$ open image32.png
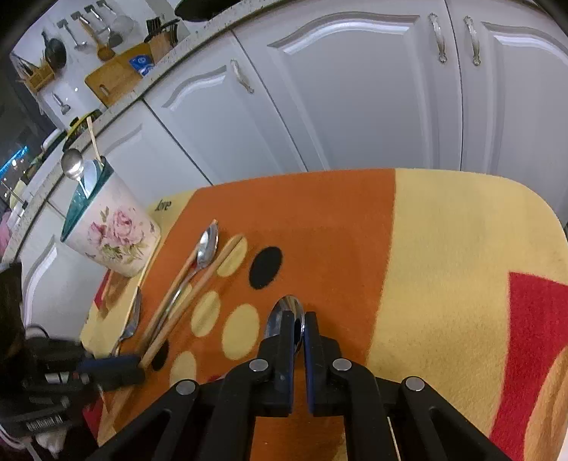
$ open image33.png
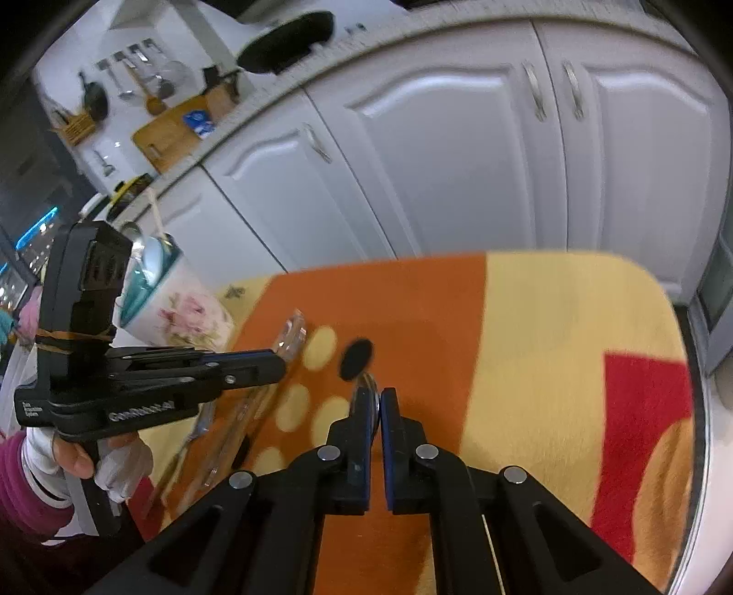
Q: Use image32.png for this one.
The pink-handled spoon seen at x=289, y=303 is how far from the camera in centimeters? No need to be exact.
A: 13 cm
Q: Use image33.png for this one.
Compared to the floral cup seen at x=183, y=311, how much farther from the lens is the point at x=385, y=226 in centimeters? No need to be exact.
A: 42 cm
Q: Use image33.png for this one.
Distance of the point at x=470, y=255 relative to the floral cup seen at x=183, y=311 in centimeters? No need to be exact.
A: 29 cm
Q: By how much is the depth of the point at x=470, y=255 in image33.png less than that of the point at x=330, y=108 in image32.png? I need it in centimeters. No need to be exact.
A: 27 cm
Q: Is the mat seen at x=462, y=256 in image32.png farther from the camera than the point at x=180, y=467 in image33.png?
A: No
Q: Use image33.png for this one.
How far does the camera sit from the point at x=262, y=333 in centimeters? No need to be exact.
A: 28 cm
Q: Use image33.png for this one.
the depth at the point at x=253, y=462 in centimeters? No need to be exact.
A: 19 cm
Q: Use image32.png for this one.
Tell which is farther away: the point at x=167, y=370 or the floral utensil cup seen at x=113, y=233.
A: The floral utensil cup seen at x=113, y=233
